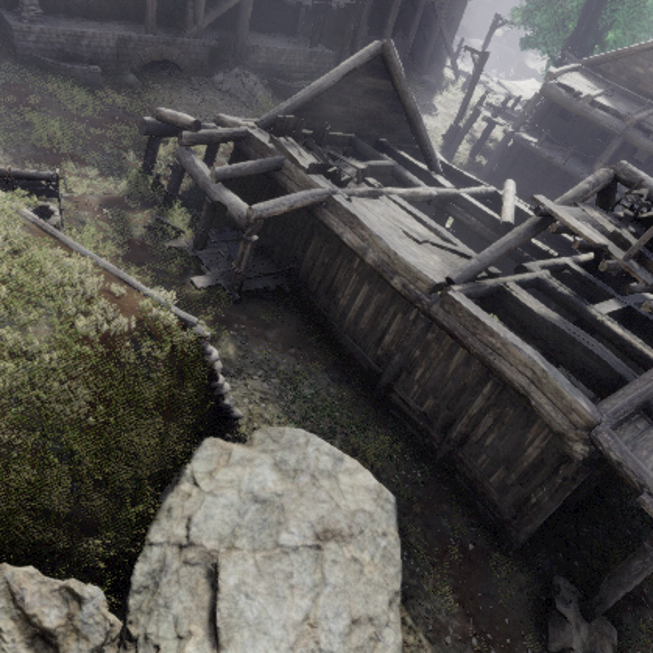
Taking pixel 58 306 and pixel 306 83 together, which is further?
pixel 306 83

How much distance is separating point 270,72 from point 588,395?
21915 mm

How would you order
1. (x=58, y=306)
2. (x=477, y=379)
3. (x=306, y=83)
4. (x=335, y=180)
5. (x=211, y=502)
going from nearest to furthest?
1. (x=58, y=306)
2. (x=211, y=502)
3. (x=477, y=379)
4. (x=335, y=180)
5. (x=306, y=83)

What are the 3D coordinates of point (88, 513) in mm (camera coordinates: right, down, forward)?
(-3862, 3032, 7477)

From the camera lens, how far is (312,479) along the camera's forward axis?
9488mm

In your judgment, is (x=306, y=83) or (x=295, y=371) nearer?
(x=295, y=371)

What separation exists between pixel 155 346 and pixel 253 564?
420cm

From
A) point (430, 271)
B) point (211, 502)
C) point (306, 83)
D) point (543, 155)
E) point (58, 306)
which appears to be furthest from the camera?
point (306, 83)

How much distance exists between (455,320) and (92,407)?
8211 millimetres

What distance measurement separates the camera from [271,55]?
89.1ft

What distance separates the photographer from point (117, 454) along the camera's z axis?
7963 mm

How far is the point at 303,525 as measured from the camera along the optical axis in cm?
873

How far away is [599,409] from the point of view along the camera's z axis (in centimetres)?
1020

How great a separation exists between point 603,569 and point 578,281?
857 centimetres

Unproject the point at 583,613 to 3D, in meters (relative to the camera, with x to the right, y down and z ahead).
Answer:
(5.45, 6.14, 10.23)

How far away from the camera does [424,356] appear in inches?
505

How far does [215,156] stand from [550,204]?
12.5m

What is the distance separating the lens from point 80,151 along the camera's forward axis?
18.3m

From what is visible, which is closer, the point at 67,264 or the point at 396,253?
the point at 67,264

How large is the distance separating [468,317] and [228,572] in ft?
25.1

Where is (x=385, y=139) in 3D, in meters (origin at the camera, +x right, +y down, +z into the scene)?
(2.30, -7.38, 21.74)

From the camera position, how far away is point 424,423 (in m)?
13.0

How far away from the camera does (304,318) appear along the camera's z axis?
51.1ft
